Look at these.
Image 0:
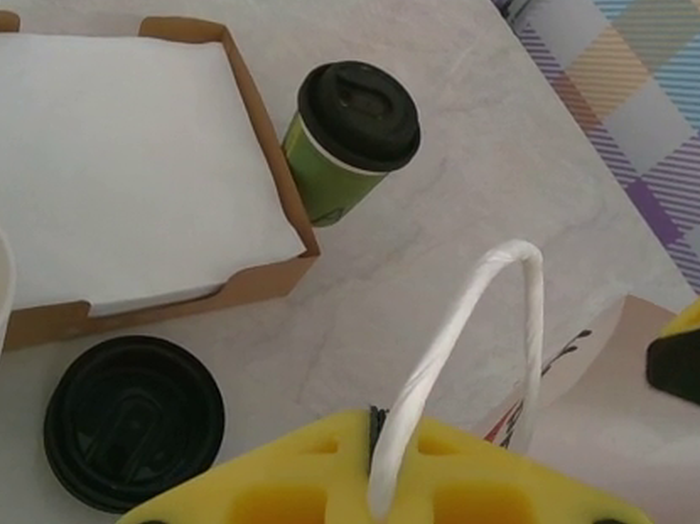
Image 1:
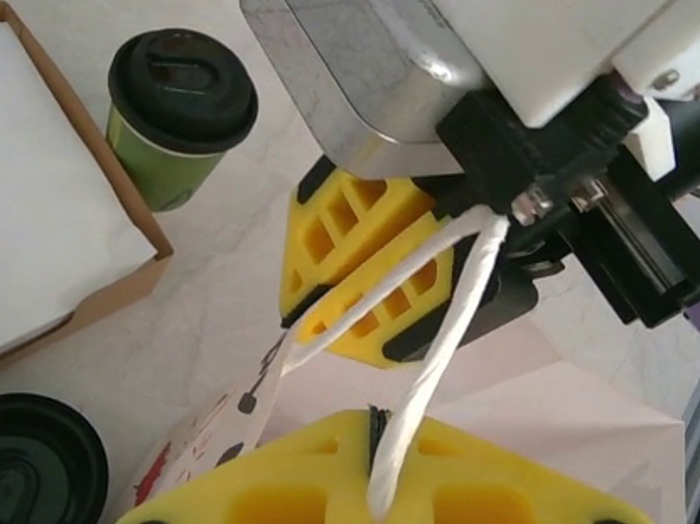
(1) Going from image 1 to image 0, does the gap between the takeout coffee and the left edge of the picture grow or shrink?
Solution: grow
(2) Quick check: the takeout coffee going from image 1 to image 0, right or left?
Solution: right
